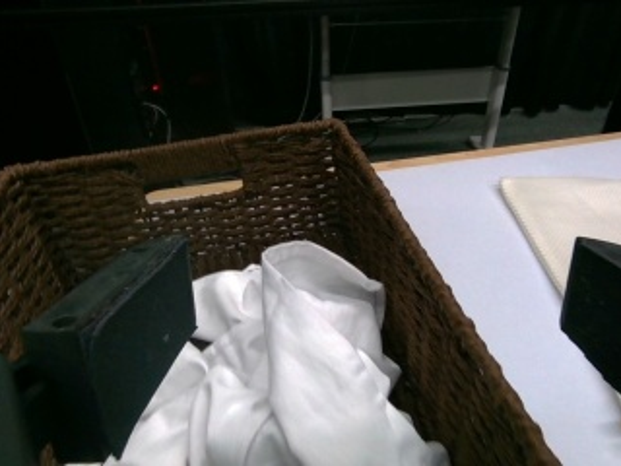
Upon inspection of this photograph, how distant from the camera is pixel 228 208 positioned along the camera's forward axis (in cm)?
38.0

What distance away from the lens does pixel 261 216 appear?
0.392 meters

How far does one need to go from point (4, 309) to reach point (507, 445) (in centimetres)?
30.2

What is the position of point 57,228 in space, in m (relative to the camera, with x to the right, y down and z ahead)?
(-0.204, -0.004, 0.352)

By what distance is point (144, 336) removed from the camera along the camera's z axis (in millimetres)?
78

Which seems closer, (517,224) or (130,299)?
(130,299)

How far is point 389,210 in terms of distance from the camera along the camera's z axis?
0.255 m

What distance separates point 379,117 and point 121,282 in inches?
84.79

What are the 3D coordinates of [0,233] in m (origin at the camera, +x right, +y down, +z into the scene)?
(-0.208, 0.001, 0.296)

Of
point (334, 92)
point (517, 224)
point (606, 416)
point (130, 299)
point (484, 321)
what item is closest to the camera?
point (130, 299)

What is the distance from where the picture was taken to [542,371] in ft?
0.967

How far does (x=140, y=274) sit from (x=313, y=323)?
13.5 centimetres

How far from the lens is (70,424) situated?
0.065m

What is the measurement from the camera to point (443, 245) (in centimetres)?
41.1

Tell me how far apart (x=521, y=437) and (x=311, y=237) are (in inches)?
11.37

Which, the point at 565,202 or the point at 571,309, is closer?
the point at 571,309

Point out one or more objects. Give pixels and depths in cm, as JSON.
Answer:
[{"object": "brown wicker basket", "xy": [297, 185], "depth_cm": 38.2}]

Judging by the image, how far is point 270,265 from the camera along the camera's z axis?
0.795 feet
